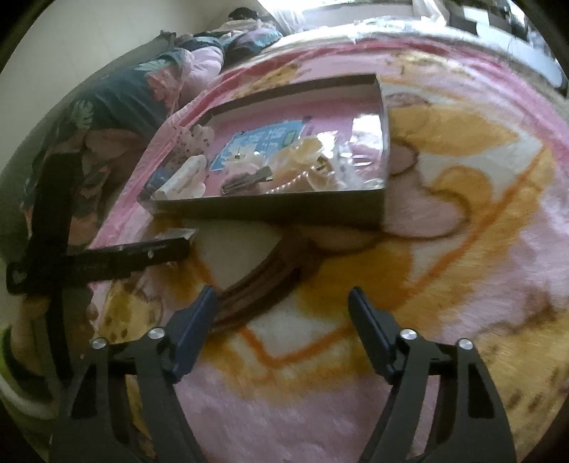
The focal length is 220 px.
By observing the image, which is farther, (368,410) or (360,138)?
(360,138)

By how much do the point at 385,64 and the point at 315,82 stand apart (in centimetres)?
21.1

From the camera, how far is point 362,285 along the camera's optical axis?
129 millimetres

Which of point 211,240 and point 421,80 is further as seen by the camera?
point 421,80

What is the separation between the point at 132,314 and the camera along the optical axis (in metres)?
0.183

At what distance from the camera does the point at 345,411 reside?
86mm

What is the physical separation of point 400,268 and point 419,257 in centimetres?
1.6

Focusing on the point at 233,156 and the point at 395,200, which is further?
the point at 233,156

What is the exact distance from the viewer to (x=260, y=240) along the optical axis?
180 mm

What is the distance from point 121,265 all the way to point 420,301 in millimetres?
187

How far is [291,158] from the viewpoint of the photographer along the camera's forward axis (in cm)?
18.7

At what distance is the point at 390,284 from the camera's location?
0.122 m

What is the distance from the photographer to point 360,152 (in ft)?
0.625

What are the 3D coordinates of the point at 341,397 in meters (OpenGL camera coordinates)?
(0.033, -0.089, -0.092)

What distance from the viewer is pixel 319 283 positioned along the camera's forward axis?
141 mm

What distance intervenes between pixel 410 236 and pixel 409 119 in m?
0.163

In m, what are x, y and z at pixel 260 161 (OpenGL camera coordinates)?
(-0.023, 0.075, -0.217)
